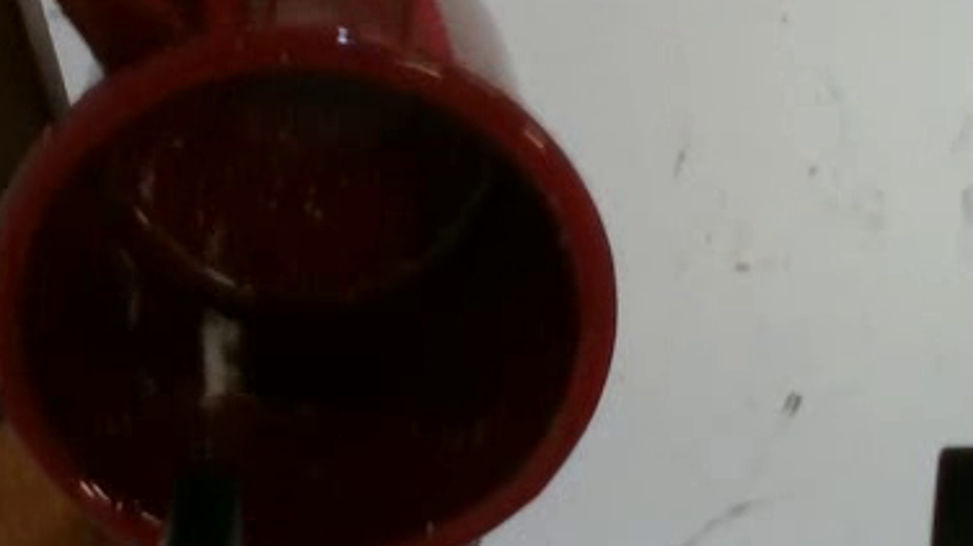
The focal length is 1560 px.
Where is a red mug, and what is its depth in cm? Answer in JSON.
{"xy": [293, 257], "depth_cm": 32.2}
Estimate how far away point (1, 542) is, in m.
0.47
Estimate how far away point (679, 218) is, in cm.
53.2
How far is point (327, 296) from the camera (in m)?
0.32
